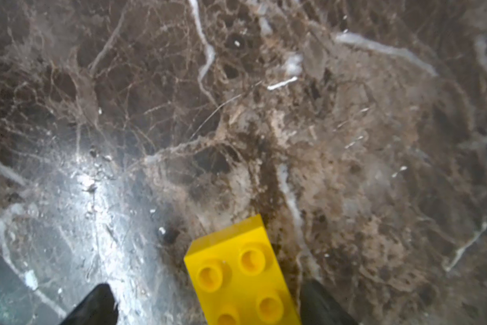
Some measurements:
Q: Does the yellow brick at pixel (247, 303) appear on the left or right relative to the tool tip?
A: The yellow brick at pixel (247, 303)? right.
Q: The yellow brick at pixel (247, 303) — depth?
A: Depth: 9.2 cm.
